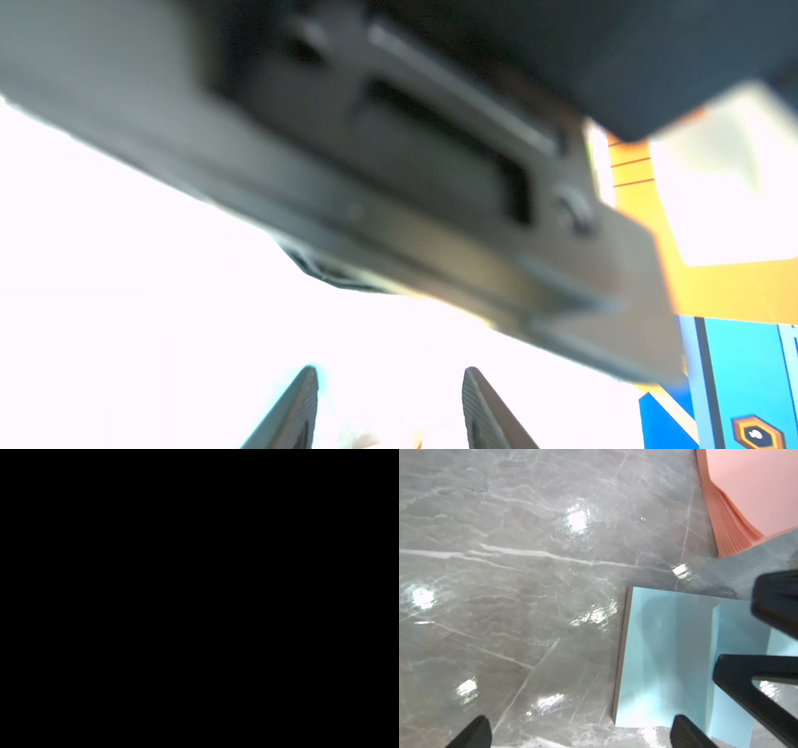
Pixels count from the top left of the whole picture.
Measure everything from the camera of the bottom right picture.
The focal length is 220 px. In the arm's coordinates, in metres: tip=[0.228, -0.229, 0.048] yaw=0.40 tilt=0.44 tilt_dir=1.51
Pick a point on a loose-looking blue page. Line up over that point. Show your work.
Loose-looking blue page: at (732, 717)
Going straight down, the gripper lands at: (570, 690)
Gap right in the image ≈ 0.087 m
Gap up in the image ≈ -0.012 m
Image right, in the arm's axes = (cos(yaw), sin(yaw)) = (cos(0.40), sin(0.40)) = (0.921, 0.389)
Image up, in the arm's axes = (-sin(yaw), cos(yaw)) = (-0.389, 0.921)
Move = gap right · image right + gap up · image up = 0.087 · (0.921, 0.389) + (-0.012) · (-0.389, 0.921) = (0.085, 0.023) m
Goal = tip + move = (0.228, -0.229) + (0.085, 0.023) = (0.313, -0.206) m
Distance to move = √(0.085² + 0.023²) = 0.088 m
Already lined up (within 0.02 m)? 0.088 ≥ 0.02, so no
